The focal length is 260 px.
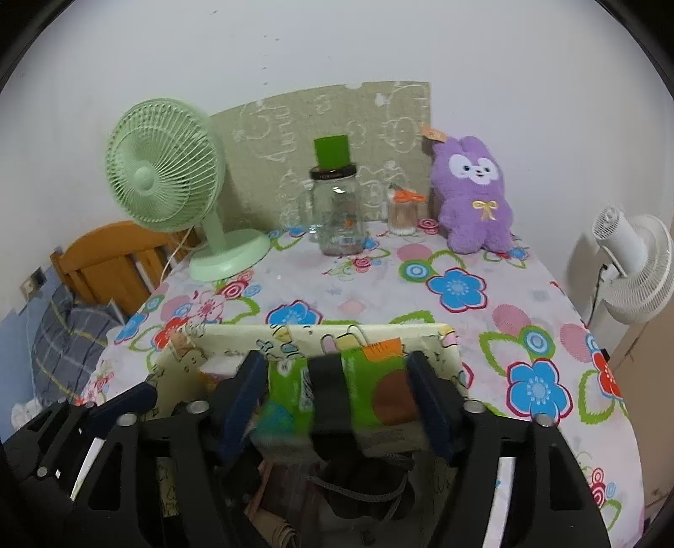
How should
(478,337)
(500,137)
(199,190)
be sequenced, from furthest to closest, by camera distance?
(500,137)
(199,190)
(478,337)

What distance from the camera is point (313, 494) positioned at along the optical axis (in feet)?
0.402

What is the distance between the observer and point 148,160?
0.814ft

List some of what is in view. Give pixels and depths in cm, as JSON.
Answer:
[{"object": "green pack", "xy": [371, 388], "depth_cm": 10.2}]

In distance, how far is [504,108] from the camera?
33.3 cm

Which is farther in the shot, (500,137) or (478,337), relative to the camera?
(500,137)

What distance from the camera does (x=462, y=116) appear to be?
36.7 centimetres

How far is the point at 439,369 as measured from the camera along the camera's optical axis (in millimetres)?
138

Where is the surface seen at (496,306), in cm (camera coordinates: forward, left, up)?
(27.6, -19.9, -2.1)

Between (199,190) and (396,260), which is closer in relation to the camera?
(199,190)

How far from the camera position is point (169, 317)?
351mm

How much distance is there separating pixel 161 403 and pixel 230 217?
19.36 inches

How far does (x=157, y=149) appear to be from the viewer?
0.803ft

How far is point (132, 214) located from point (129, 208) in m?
0.013

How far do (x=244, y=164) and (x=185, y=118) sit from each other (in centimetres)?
23.8

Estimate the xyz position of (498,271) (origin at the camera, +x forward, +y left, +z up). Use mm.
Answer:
(330, -242, 26)

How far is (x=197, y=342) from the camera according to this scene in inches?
6.88

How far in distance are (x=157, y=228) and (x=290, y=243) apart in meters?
0.248
